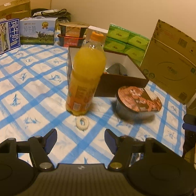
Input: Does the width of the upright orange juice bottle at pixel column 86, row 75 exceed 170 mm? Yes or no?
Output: no
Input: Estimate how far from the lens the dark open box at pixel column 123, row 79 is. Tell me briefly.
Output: Somewhere near 442 mm.
